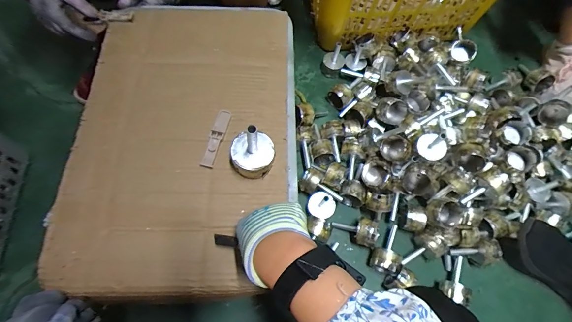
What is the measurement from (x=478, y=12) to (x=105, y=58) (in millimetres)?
957

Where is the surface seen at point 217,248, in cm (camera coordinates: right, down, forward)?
(-9.4, 12.1, 42.5)

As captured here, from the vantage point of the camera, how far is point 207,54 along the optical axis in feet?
1.999

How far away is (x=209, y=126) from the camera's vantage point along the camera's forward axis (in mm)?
504

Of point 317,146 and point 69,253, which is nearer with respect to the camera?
point 69,253

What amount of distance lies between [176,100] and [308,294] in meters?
0.413

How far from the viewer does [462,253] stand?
701 mm

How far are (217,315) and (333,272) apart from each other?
1.676 feet

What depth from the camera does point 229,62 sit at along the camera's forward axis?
24.98 inches

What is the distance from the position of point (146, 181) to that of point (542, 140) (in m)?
0.943

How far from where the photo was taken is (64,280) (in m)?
0.413

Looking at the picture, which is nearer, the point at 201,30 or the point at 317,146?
the point at 201,30

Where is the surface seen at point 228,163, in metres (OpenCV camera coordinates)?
(-0.089, 0.004, 0.475)

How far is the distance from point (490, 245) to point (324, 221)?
0.374 meters

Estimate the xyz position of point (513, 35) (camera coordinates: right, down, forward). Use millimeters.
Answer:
(838, -464, 1140)

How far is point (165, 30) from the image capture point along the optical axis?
61.3 centimetres

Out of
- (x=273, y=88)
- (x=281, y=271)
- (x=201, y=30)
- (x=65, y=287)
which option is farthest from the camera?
(x=201, y=30)

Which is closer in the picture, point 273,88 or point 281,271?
point 281,271

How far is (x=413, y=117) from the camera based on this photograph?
73.8 cm

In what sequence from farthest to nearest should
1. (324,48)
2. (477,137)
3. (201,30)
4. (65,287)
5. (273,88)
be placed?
(324,48) > (477,137) > (201,30) > (273,88) > (65,287)

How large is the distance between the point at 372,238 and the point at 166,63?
1.807 feet

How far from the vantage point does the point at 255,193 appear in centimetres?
46.5

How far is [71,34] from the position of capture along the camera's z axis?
0.632 metres
